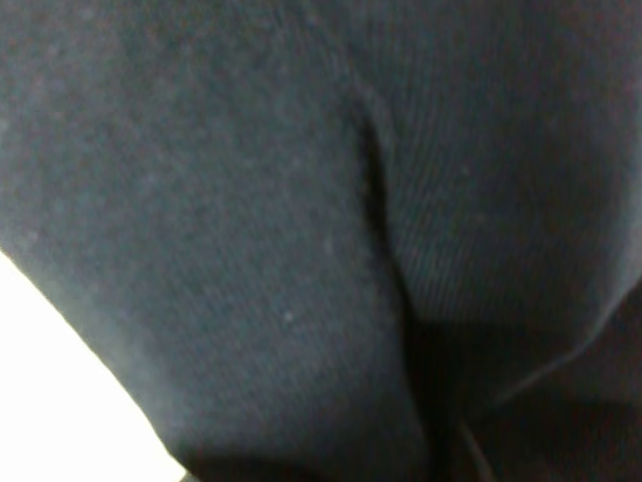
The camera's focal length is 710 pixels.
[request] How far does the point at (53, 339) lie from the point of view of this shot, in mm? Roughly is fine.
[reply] About 198 mm
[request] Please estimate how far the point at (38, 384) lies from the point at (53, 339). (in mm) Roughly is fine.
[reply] About 14 mm
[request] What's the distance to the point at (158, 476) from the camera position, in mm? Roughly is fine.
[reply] About 216 mm
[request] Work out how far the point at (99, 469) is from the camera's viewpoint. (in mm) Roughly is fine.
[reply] About 215 mm
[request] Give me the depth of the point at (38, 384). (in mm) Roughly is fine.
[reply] About 201 mm
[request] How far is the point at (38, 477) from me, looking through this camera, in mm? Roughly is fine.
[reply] About 214 mm
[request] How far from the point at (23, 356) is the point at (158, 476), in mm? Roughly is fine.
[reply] About 54 mm
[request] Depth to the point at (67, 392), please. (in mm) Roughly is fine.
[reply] About 204 mm
